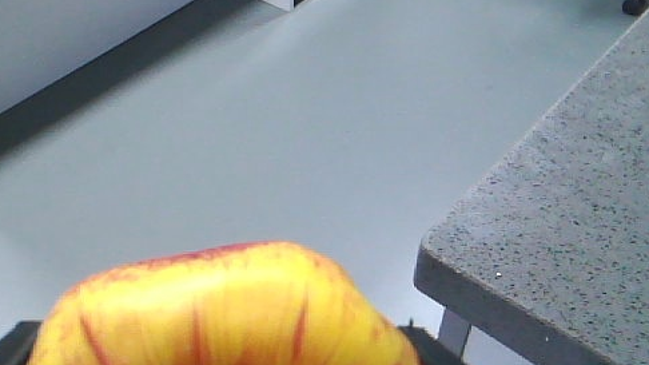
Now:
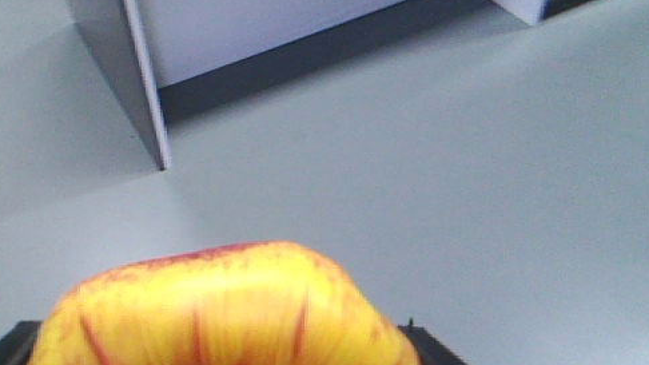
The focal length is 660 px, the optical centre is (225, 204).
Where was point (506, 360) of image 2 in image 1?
hidden
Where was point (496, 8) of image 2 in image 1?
[255, 2]
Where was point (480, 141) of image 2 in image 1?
[268, 117]
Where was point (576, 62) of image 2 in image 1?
[330, 34]
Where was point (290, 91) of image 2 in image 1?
[91, 112]
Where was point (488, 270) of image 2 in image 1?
[300, 223]
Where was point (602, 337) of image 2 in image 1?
[401, 252]
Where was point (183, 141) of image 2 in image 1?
out of view
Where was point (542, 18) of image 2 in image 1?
[295, 3]
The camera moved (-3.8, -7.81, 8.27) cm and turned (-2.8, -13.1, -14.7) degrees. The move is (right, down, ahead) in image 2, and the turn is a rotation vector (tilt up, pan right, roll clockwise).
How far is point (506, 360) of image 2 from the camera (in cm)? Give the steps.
In image 1: hidden, so can't triangulate
Estimated depth ≈ 124.1 cm
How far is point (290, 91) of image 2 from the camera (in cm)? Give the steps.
In image 1: (91, 112)
Lens distortion: small
Corrected for the turn = (91, 112) rotated by (2.8, 13.1, 14.7) degrees = (273, 69)
Disparity in y = 69 − 91 = -22 px
Pixels from centre = 69 − 204 = -135 px
Depth = (focal length × move down − pixels from centre × move ahead) ÷ disparity = (660 × (-7.81) − (-135) × 8.27) ÷ (-22) = (-5154.6 − (-1116.45)) ÷ (-22) = -4038.15 ÷ (-22) = 183.6 cm
